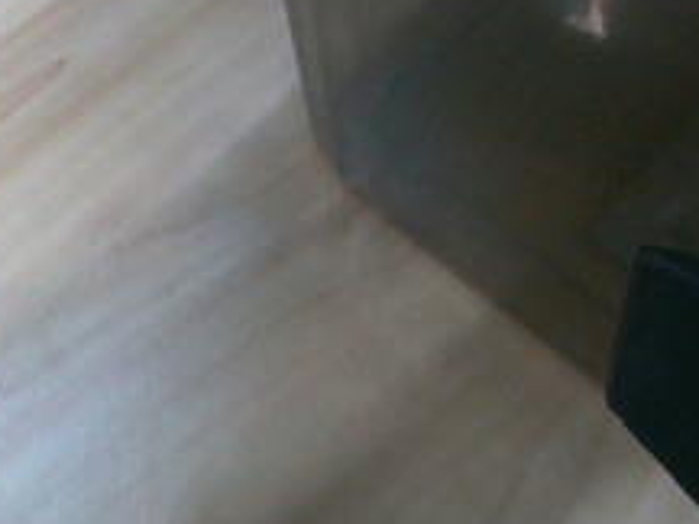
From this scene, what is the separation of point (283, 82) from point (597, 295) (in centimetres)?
9.5

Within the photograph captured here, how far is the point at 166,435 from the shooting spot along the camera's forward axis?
0.480ft

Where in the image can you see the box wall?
(590, 66)

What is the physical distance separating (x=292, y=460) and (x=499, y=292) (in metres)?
0.057

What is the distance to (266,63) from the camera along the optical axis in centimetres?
18.6

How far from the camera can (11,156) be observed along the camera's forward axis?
0.564 ft

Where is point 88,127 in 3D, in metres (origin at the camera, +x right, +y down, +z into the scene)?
(-0.069, -0.036, 0.176)

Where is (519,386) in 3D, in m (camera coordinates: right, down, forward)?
(0.034, 0.026, 0.155)

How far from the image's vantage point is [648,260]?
0.091 m

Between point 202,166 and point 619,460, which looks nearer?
point 619,460

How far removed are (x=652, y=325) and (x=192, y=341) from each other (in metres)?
0.095

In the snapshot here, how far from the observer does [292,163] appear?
174 mm

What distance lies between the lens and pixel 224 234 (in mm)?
166

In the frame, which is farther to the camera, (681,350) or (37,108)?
(37,108)

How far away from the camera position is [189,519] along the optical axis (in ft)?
0.460

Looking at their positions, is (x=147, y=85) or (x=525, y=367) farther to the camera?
(x=147, y=85)

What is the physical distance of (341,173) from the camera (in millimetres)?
171
